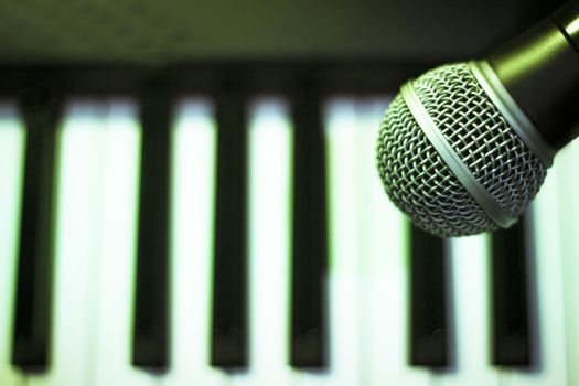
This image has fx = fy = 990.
The straight-line distance between the metal band on microphone at (453, 159) and the silver mesh ball at (470, 145) is 0.6 cm.
Going straight from the spot at pixel (243, 28) to the spot at pixel (416, 114) covers 13.8 cm.
A string stretched from the spot at pixel (377, 0) to the spot at pixel (437, 18) would measure 2.7 cm.
